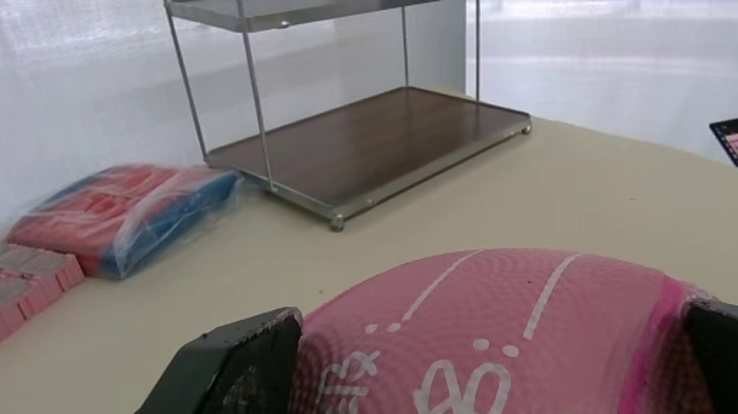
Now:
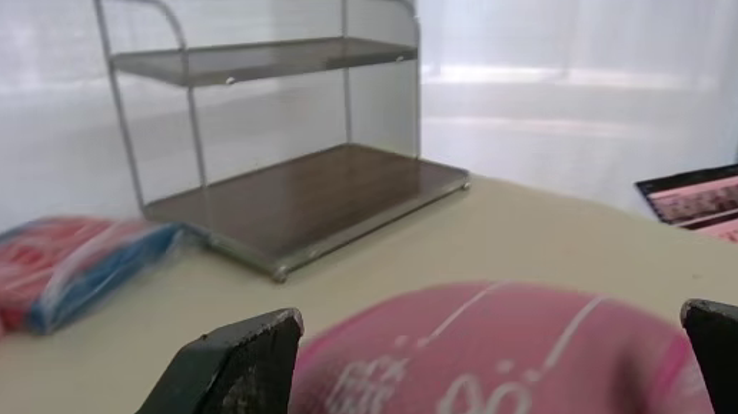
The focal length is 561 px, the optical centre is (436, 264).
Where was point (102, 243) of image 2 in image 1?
[167, 191]
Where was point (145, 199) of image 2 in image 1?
[206, 146]
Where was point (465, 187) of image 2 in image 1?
[526, 131]
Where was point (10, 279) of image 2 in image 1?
[85, 226]
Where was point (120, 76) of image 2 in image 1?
[177, 22]
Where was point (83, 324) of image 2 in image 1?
[153, 270]
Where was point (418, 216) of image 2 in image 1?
[477, 161]
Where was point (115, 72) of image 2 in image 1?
[172, 17]
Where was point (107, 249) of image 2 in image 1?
[173, 197]
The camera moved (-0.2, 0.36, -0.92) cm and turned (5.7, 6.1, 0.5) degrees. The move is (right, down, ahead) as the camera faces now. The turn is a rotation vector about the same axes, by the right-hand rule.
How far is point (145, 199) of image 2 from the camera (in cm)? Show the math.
Same point in image 1: (206, 146)
Lens distortion: small
With the camera's turn undone = (206, 146) rotated by (-5.7, -6.1, -0.5) degrees = (136, 201)
Disparity in x = 136 - 145 = -9 px, too small to triangulate
Depth by eye ≈ 60.7 cm
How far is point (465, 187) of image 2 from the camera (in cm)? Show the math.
Same point in image 1: (526, 131)
Lens distortion: small
With the camera's turn undone = (526, 131) rotated by (-5.7, -6.1, -0.5) degrees = (464, 189)
Disparity in y = 189 - 187 = 2 px, too small to triangulate
Depth by eye ≈ 71.4 cm
